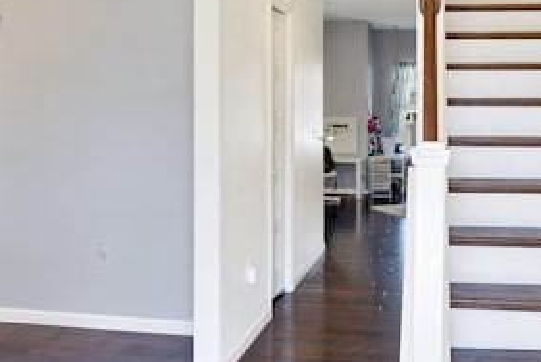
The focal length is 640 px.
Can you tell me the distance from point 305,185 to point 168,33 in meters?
1.98

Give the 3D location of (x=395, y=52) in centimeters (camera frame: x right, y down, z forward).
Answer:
(222, -227, 1100)

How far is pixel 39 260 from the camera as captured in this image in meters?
4.26

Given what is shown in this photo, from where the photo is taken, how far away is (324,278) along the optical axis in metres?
5.26

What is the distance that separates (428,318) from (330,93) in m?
8.45

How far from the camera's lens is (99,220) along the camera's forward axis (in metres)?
4.13

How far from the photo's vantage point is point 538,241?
2.50 meters

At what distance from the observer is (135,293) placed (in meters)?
4.10

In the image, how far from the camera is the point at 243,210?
12.2 ft

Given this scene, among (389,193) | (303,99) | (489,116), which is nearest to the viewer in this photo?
(489,116)

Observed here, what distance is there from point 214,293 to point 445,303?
154 cm

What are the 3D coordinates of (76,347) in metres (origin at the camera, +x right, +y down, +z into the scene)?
(-1.07, 0.92, 3.89)

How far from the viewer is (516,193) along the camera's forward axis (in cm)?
274

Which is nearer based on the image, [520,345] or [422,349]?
[422,349]

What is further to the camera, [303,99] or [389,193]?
[389,193]

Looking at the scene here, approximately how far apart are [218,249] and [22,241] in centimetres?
163

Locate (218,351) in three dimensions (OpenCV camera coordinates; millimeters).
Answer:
(-241, 828, 3341)

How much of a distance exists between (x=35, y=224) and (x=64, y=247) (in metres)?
0.24

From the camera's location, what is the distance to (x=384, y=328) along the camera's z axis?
158 inches

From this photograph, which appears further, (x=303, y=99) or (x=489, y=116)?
(x=303, y=99)

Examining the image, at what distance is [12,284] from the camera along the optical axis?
434 centimetres

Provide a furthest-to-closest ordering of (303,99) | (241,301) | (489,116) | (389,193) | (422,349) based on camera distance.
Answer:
(389,193) > (303,99) > (241,301) > (489,116) > (422,349)

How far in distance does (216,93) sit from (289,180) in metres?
1.75
